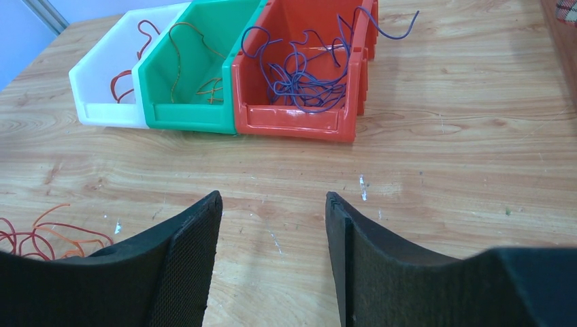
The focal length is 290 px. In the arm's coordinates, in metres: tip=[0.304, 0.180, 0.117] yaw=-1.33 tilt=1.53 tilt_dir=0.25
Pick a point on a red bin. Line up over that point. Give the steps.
Red bin: pixel (292, 122)
Going straight down, the gripper lands at: (313, 267)
Gap right in the image ~ -0.004 m
Gap up in the image ~ 0.121 m
Image right, in the arm's axes = (cos(yaw), sin(yaw)) = (cos(-1.33), sin(-1.33)) = (0.238, -0.971)
Image up, in the arm's axes = (-sin(yaw), cos(yaw)) = (0.971, 0.238)
Move = gap right * image right + gap up * image up = -0.004 * (0.238, -0.971) + 0.121 * (0.971, 0.238) = (0.117, 0.033) m
New position = tip + move = (0.304, 0.180) + (0.117, 0.033) = (0.421, 0.213) m
Distance to move = sqrt(0.117**2 + 0.033**2) = 0.122 m
Lined up before moving (within 0.02 m)? 0.122 >= 0.02, so no
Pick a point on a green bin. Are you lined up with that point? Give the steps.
Green bin: pixel (193, 118)
Going straight down, the gripper lands at: (313, 267)
Gap right in the image ~ -0.113 m
Gap up in the image ~ 0.155 m
Image right, in the arm's axes = (cos(yaw), sin(yaw)) = (cos(-1.33), sin(-1.33)) = (0.238, -0.971)
Image up, in the arm's axes = (-sin(yaw), cos(yaw)) = (0.971, 0.238)
Move = gap right * image right + gap up * image up = -0.113 * (0.238, -0.971) + 0.155 * (0.971, 0.238) = (0.124, 0.147) m
New position = tip + move = (0.304, 0.180) + (0.124, 0.147) = (0.428, 0.327) m
Distance to move = sqrt(0.124**2 + 0.147**2) = 0.192 m
Lined up (within 0.02 m)? 0.192 >= 0.02, so no
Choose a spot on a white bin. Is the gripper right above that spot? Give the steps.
White bin: pixel (109, 112)
Going straight down, the gripper lands at: (313, 267)
Gap right in the image ~ -0.240 m
Gap up in the image ~ 0.197 m
Image right, in the arm's axes = (cos(yaw), sin(yaw)) = (cos(-1.33), sin(-1.33)) = (0.238, -0.971)
Image up, in the arm's axes = (-sin(yaw), cos(yaw)) = (0.971, 0.238)
Move = gap right * image right + gap up * image up = -0.240 * (0.238, -0.971) + 0.197 * (0.971, 0.238) = (0.134, 0.280) m
New position = tip + move = (0.304, 0.180) + (0.134, 0.280) = (0.438, 0.460) m
Distance to move = sqrt(0.134**2 + 0.280**2) = 0.310 m
Lined up (within 0.02 m)? 0.310 >= 0.02, so no
